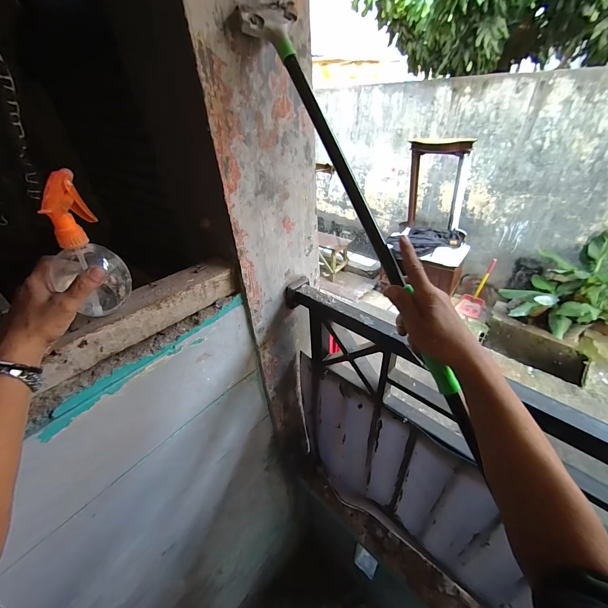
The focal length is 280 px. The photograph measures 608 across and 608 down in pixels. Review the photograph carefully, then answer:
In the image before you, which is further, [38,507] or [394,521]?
[394,521]

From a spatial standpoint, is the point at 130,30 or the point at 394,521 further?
the point at 394,521

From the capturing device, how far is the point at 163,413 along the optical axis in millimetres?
539

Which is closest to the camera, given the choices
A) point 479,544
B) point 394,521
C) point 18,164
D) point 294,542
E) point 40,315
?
point 40,315

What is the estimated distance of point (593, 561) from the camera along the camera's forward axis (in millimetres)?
249

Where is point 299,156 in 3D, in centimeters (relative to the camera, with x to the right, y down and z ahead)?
(-0.8, -27.8, 53.2)

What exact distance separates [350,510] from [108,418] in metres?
0.88

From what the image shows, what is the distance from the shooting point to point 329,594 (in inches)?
56.11

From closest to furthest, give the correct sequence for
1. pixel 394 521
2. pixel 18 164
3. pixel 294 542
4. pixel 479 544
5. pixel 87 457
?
pixel 18 164 < pixel 87 457 < pixel 479 544 < pixel 394 521 < pixel 294 542

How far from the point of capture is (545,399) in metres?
0.40

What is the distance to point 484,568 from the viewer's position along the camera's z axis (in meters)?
0.63

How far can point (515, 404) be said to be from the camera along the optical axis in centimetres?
29.7

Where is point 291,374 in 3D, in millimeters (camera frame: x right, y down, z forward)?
(-35, 202, 815)

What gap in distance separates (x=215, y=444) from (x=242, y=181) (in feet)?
1.96

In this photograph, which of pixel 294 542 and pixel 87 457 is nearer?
pixel 87 457

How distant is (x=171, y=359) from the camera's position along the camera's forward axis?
20.03 inches

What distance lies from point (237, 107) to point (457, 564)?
109.3cm

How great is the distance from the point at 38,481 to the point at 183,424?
8.83 inches

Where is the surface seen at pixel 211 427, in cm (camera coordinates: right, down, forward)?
(-21.6, 29.0, 66.1)

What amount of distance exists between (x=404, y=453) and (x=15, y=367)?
71.1cm

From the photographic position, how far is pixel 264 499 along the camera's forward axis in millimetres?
1029

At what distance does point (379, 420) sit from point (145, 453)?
497 mm

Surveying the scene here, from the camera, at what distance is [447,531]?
676 mm
